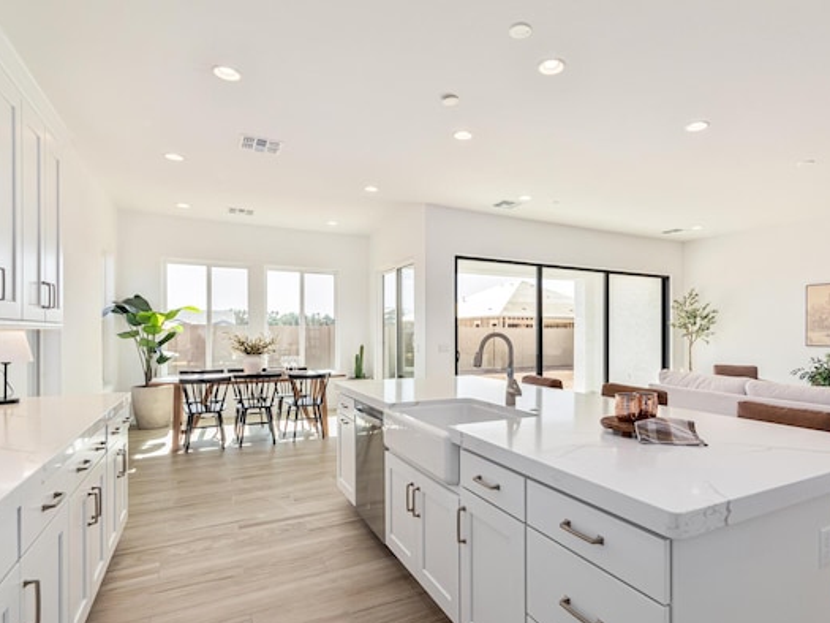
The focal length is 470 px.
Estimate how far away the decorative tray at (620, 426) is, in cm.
172.4
